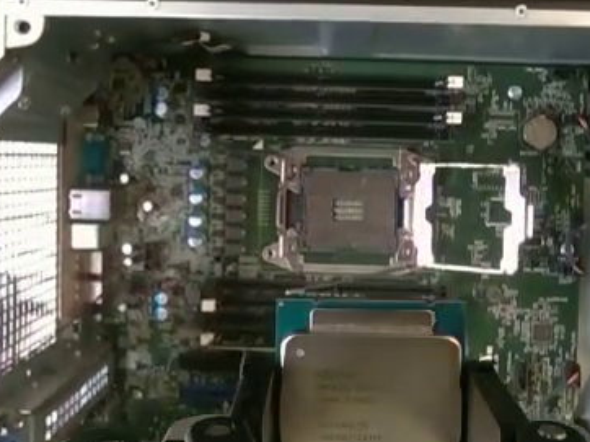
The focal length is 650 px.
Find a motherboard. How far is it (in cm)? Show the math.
Position in the image: (269, 180)
Edges: (111, 236), (579, 247)
Size in pixels = sqrt((579 - 111)^2 + (247 - 236)^2) = 468 px
True size ≈ 28.6 cm
Depth = focal length * true size / size in pixels = 650 * 28.6 / 468 = 39.7 cm
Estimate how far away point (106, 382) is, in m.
0.385
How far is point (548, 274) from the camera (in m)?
0.396
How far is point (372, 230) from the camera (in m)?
0.392
